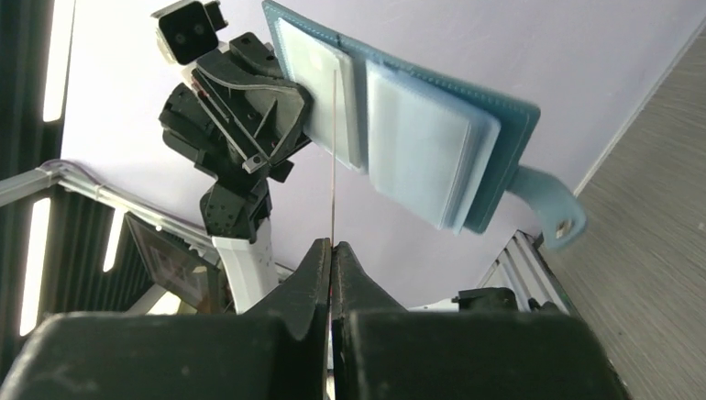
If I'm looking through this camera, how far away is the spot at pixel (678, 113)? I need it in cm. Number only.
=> 51.1
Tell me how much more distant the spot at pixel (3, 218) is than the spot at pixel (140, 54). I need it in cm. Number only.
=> 159.0
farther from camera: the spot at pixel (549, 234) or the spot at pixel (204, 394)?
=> spot at pixel (549, 234)
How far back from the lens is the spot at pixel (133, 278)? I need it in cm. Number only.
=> 420.9
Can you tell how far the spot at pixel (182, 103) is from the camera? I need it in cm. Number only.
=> 37.5
